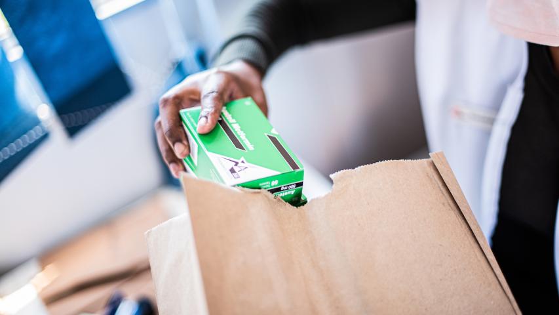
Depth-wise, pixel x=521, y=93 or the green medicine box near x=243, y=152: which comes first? The green medicine box near x=243, y=152
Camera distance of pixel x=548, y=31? 46.9cm
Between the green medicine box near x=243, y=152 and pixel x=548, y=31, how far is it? 34.9cm
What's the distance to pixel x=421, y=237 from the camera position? 36.7cm
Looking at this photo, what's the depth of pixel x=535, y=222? 61.2cm
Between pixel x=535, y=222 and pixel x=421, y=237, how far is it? 34.1cm
